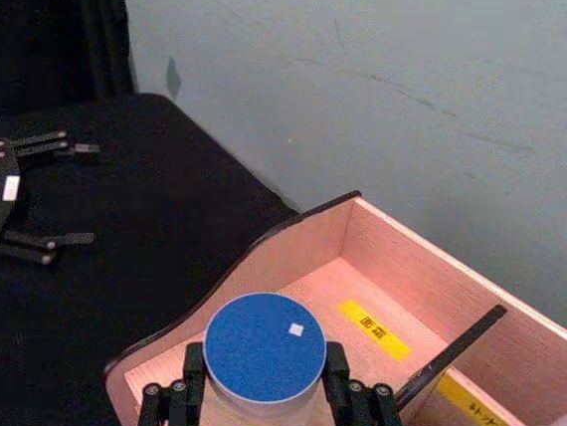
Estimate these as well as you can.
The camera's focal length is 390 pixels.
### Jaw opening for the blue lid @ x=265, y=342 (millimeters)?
About 46 millimeters

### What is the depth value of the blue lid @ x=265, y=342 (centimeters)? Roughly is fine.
About 15 centimeters

